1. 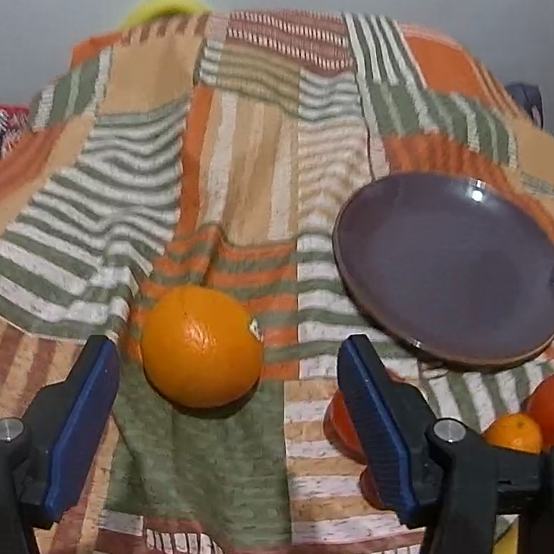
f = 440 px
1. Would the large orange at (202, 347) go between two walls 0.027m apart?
no
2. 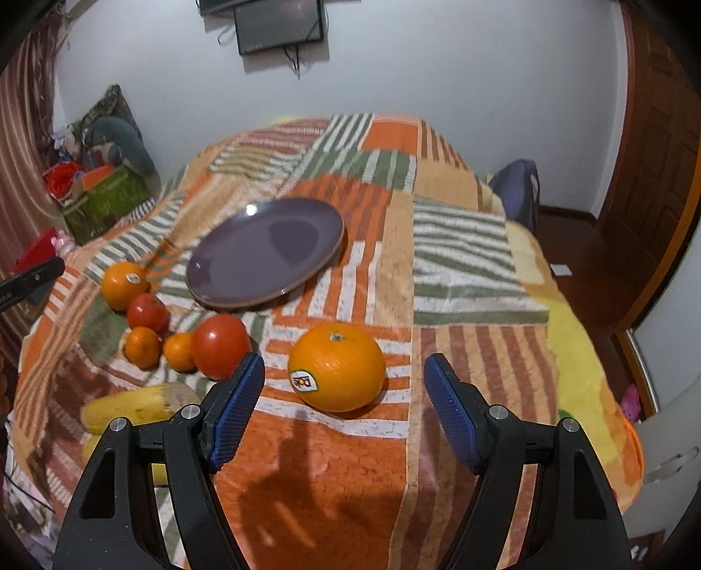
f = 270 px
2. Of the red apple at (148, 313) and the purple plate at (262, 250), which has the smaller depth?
the red apple
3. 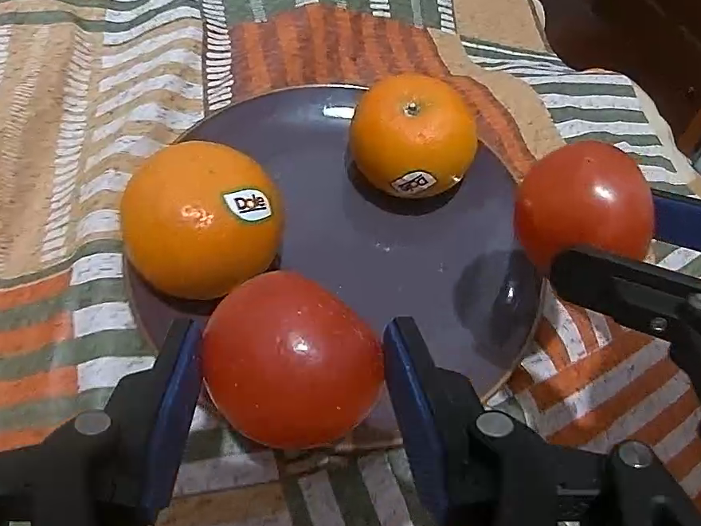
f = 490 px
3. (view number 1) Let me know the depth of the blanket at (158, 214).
approx. 0.353m
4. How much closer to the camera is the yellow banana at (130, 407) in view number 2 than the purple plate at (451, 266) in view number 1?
0.168m
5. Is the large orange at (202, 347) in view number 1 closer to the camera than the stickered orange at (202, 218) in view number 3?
no
